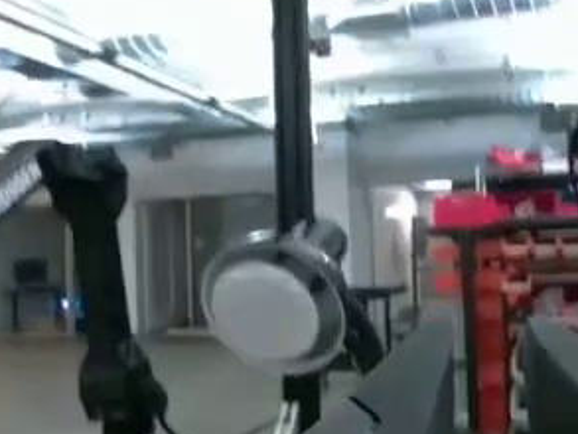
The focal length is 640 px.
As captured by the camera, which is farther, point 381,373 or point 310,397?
point 310,397

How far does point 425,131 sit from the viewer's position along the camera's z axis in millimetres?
4890

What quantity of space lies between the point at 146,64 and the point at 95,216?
13.981ft

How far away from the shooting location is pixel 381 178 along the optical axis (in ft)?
16.26

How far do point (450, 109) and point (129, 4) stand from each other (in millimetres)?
2343

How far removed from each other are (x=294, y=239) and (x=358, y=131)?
457.7 centimetres

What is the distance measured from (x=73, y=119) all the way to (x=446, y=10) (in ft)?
10.59

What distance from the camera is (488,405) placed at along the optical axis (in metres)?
2.41

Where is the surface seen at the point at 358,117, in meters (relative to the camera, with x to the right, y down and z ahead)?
(0.557, -0.782, 5.033)

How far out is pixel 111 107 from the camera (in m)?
5.57

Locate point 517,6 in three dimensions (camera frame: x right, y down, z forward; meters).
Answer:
(1.427, -1.324, 3.820)

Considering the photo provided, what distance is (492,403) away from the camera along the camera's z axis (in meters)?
2.39

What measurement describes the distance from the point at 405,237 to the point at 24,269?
3034mm

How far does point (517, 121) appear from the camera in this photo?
4705mm

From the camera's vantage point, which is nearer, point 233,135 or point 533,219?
point 533,219

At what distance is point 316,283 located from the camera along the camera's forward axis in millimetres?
526

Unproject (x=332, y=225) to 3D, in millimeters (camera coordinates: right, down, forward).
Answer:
(46, 9, 643)

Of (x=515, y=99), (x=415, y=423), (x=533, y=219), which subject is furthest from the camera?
(x=515, y=99)

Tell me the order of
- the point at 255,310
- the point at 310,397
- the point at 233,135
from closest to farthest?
the point at 255,310
the point at 310,397
the point at 233,135

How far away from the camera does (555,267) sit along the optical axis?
2186 millimetres

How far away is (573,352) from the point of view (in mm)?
82

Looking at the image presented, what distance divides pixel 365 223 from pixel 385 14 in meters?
1.63

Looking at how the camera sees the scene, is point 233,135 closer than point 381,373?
No
